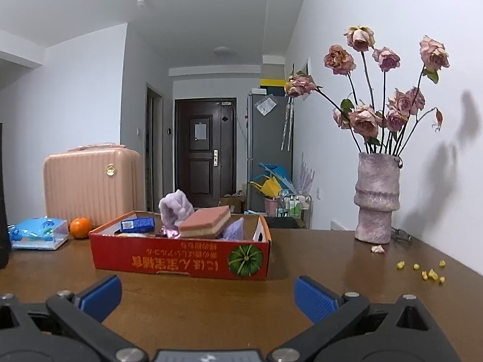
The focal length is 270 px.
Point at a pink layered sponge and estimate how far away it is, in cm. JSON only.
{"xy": [205, 224], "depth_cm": 46.0}
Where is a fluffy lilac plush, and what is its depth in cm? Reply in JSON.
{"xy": [175, 207], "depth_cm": 54.4}
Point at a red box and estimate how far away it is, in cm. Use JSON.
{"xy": [221, 259], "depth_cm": 43.1}
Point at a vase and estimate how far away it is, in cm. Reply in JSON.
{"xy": [376, 197], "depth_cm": 57.8}
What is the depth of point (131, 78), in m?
2.87
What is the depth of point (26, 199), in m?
3.11
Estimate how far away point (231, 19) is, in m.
2.51
